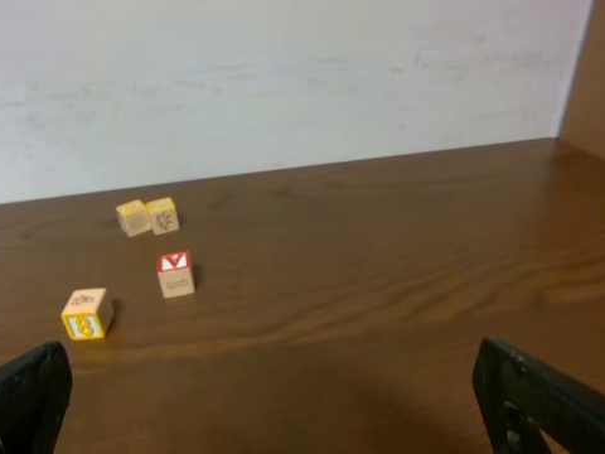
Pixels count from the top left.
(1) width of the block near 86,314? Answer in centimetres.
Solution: 4.1 cm
